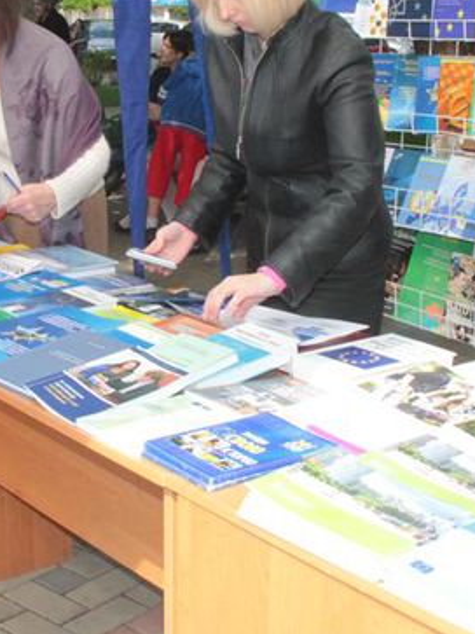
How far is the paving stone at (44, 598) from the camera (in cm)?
285.7
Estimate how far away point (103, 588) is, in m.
2.94
